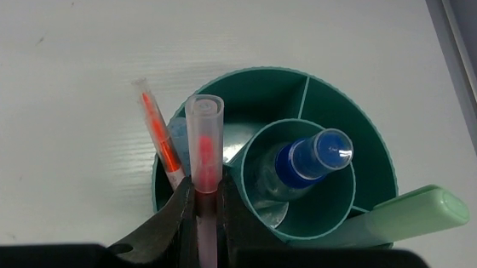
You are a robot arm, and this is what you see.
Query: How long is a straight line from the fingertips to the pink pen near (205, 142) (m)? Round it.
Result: 0.03
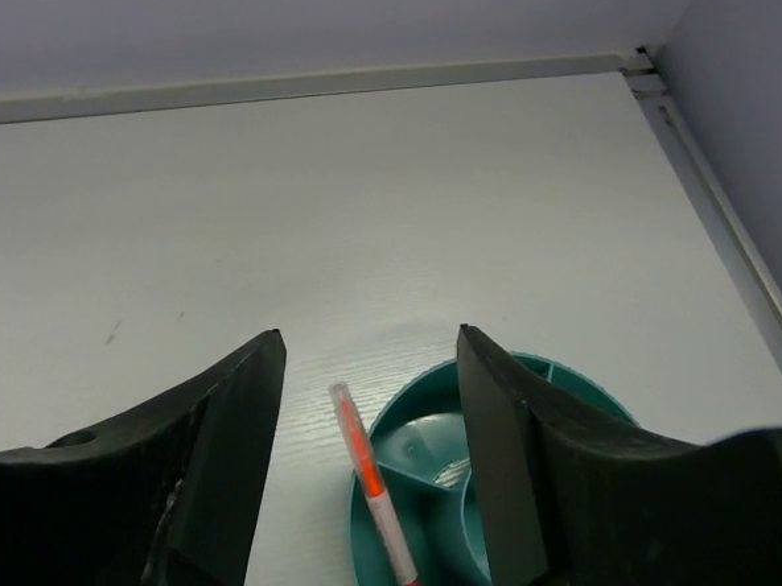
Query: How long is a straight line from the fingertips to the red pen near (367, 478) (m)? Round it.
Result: 0.10
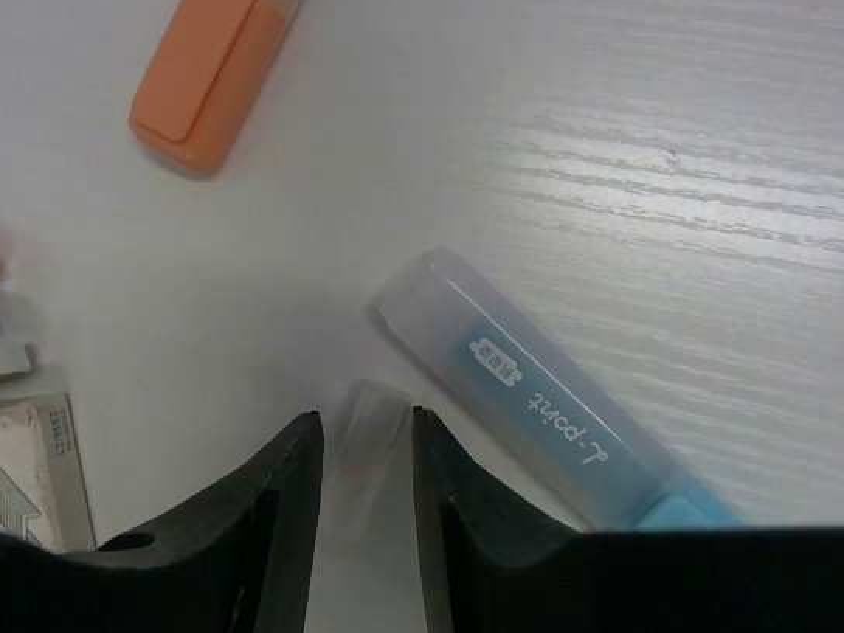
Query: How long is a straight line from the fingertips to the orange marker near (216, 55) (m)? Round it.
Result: 0.09
